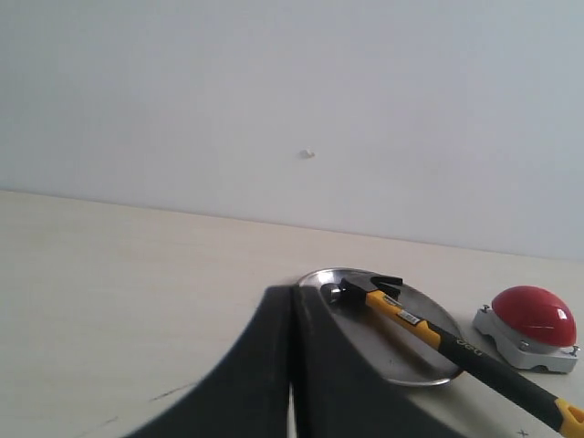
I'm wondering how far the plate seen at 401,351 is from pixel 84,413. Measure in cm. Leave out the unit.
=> 30.6
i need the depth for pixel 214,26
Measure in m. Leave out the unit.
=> 0.594
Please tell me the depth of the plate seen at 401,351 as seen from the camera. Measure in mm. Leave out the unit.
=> 478
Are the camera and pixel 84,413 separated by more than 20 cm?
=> yes
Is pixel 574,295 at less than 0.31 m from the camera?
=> no
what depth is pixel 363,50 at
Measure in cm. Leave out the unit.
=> 63.4
